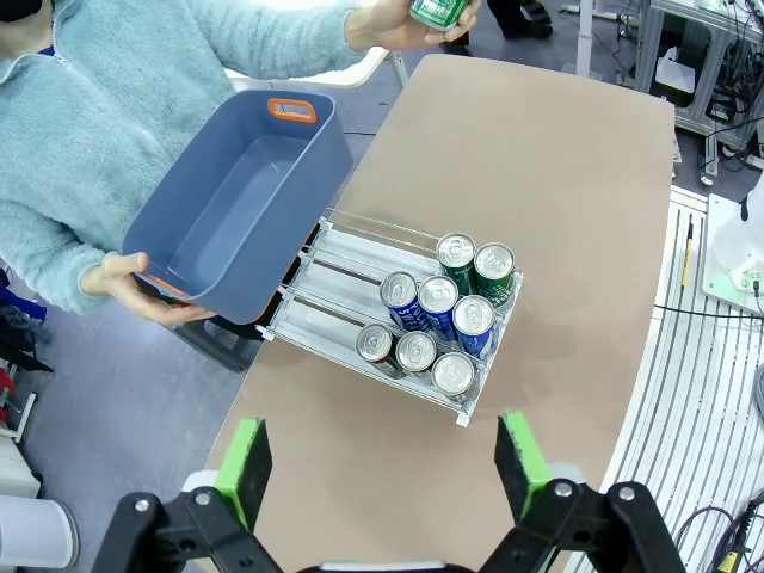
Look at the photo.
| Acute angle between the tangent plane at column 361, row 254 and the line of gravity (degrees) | 90 |
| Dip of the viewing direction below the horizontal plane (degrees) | 62 |
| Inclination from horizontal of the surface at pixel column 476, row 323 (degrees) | 4 |
